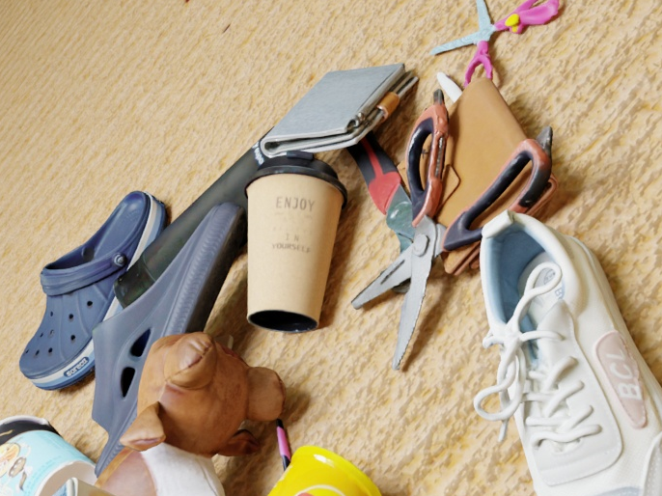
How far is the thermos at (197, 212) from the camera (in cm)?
88.0
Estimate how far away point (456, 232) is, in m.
0.644
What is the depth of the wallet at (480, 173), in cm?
67.5
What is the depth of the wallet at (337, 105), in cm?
80.6
